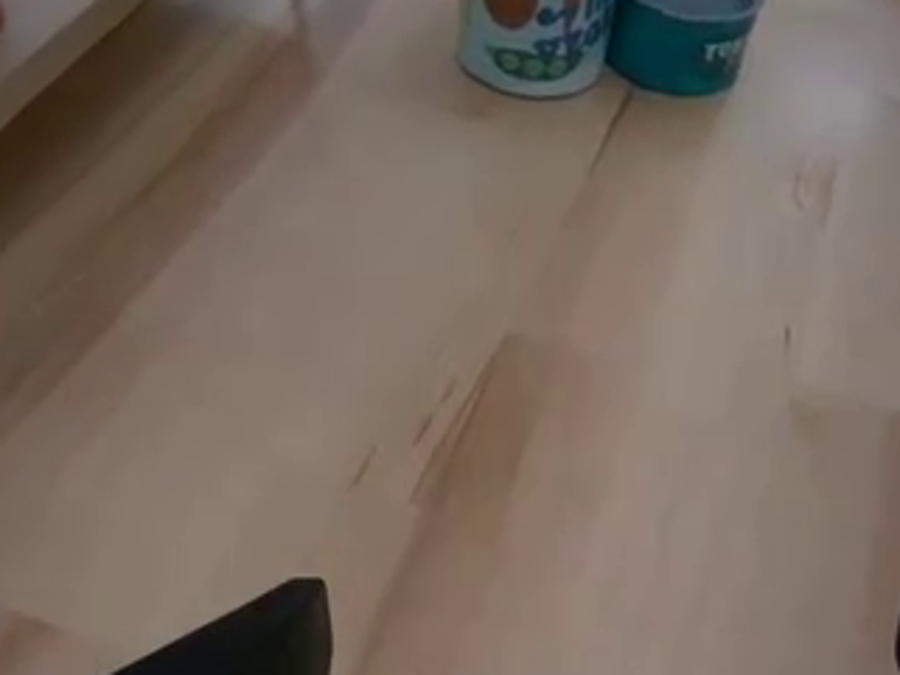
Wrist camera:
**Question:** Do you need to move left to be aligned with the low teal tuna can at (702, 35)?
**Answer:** no

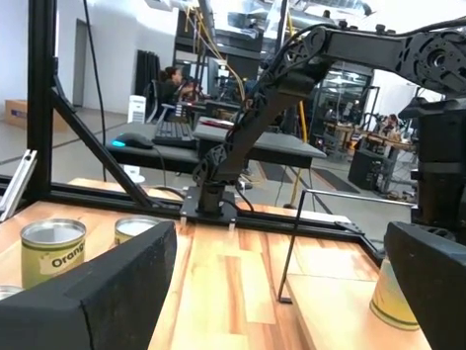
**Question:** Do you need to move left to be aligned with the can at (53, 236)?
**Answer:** yes

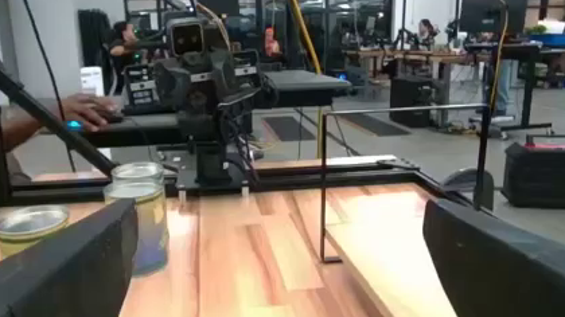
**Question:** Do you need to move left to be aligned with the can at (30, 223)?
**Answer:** yes

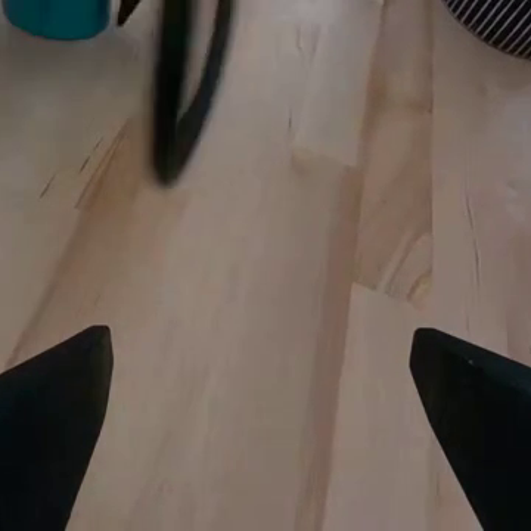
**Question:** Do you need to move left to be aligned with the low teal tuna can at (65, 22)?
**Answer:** yes

